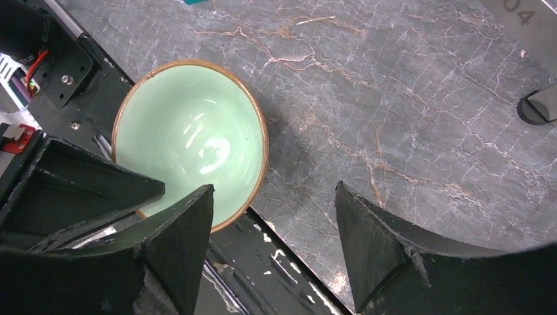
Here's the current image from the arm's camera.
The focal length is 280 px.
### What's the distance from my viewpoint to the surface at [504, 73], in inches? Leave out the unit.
8.0

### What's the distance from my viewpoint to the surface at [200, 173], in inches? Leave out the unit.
9.0

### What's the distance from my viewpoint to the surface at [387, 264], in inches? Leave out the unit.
3.1

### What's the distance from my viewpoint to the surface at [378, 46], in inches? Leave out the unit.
9.1

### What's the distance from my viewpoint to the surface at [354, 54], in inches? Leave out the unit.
9.3

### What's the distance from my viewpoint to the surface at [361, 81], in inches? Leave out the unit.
9.1

